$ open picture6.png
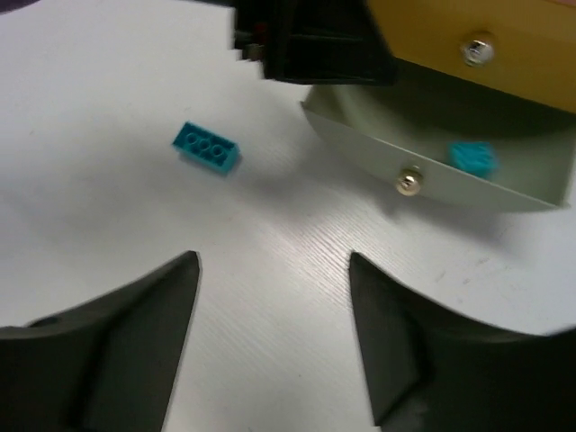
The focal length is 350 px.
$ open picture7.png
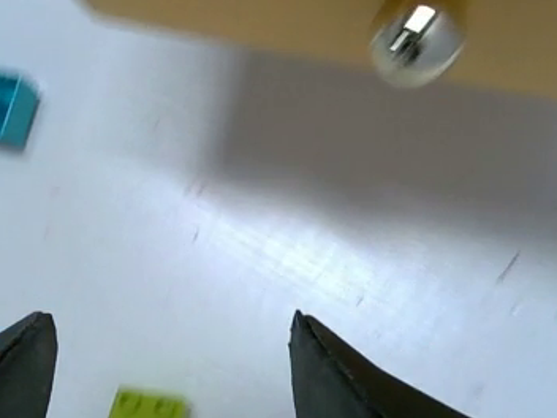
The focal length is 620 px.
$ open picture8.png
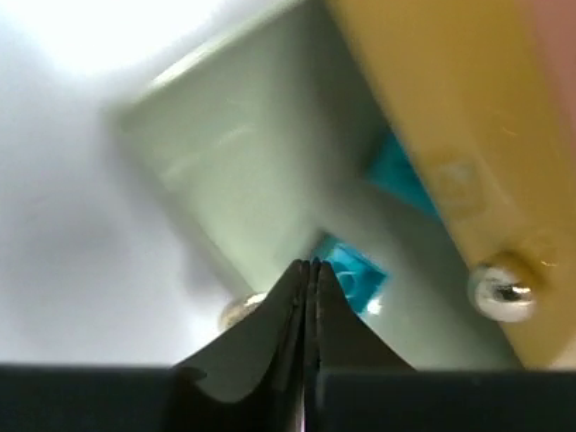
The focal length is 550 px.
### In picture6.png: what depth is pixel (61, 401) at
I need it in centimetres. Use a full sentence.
The camera sees pixel (61, 401) at a depth of 6 cm.

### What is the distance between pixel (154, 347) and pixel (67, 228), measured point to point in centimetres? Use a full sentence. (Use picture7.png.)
Pixel (154, 347) and pixel (67, 228) are 7 cm apart.

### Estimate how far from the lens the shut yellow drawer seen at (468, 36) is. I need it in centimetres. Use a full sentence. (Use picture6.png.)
The image puts the shut yellow drawer seen at (468, 36) at a depth of 25 cm.

